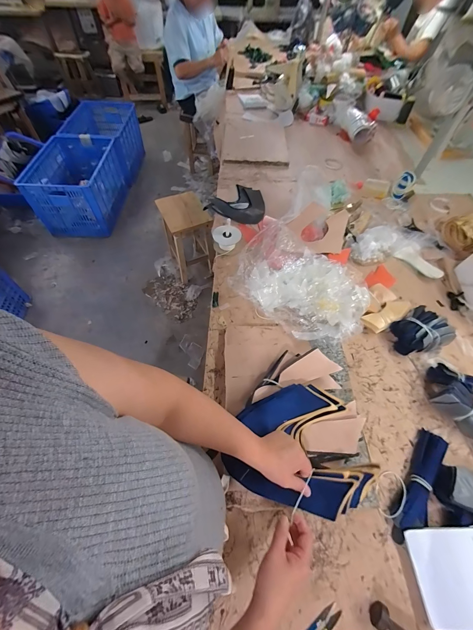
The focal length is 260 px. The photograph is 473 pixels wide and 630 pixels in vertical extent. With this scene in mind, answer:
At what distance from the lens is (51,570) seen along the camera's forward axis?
0.156m

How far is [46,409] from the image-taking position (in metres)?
0.187

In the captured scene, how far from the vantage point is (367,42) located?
175.8 centimetres

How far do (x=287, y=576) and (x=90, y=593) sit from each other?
0.315m

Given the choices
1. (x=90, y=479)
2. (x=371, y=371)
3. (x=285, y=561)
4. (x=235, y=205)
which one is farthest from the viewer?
(x=235, y=205)

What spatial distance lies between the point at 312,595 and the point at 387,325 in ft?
1.927

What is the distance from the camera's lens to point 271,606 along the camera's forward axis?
1.119ft

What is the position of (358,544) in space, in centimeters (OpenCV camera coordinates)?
(22.7, 42.6, 48.7)

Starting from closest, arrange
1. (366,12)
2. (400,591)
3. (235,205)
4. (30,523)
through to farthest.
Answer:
(30,523) < (400,591) < (235,205) < (366,12)

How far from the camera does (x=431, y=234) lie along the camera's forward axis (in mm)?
889

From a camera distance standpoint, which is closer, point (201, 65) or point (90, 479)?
point (90, 479)

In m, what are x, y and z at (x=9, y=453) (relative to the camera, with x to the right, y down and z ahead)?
(-0.139, 0.085, 0.161)

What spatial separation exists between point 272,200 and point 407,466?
950 millimetres

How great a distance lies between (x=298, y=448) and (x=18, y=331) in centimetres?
44.1

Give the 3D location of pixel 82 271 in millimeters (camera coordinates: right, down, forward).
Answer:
(-1019, -286, 1749)

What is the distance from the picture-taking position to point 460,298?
0.768m

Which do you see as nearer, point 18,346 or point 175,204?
point 18,346

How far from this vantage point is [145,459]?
220mm

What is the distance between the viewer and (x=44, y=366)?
7.59 inches

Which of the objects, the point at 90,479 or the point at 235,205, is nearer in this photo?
the point at 90,479

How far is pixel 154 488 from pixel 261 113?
1.730m

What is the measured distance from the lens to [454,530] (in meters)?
0.473

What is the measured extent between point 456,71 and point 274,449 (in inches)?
46.44
